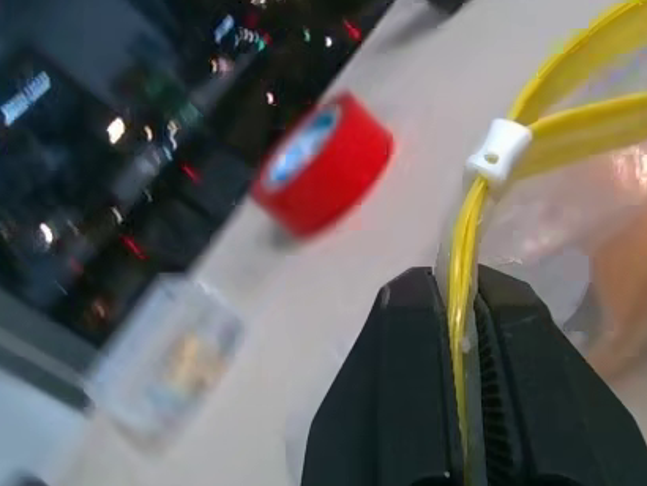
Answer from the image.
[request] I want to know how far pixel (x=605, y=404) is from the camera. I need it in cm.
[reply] 6.5 centimetres.
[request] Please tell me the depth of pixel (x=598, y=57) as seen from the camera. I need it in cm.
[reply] 9.0 centimetres.
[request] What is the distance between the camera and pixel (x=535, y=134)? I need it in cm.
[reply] 8.7 centimetres.
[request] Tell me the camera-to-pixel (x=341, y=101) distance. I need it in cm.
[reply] 44.6 centimetres.
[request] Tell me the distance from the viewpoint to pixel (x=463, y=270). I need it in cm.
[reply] 8.0 centimetres.
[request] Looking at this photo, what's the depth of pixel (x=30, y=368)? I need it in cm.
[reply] 72.1 centimetres.
